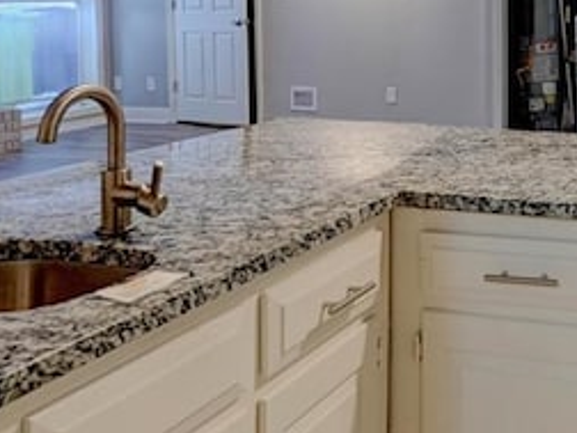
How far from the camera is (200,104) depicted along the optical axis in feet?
36.1

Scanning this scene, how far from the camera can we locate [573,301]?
2100 millimetres

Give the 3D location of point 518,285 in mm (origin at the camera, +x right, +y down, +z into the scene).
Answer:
(425, 128, 2145)

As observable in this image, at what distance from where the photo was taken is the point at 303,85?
1057 cm

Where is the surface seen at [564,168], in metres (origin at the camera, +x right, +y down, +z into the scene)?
(0.60, -0.10, 2.50)

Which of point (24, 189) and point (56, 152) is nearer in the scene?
point (24, 189)

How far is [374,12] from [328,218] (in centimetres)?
842

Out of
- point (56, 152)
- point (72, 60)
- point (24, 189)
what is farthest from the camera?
point (72, 60)

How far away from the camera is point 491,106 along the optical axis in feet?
32.2

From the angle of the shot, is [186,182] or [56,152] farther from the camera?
[56,152]

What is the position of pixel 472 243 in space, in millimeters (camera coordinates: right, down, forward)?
(345, 52, 2183)

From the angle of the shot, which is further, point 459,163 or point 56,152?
point 56,152

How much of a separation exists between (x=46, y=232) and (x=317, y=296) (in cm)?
44

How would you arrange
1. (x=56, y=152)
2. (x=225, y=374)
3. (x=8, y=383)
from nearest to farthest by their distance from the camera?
(x=8, y=383) → (x=225, y=374) → (x=56, y=152)

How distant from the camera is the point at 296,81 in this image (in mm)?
10588

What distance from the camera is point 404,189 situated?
7.40 feet

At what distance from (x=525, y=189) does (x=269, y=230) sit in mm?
595

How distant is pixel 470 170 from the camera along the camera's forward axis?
2477 millimetres

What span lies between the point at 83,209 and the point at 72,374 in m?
0.84

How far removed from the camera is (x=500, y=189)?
2241 mm

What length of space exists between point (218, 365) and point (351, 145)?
54.4 inches

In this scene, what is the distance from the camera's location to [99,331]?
136cm

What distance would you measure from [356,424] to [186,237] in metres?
0.51
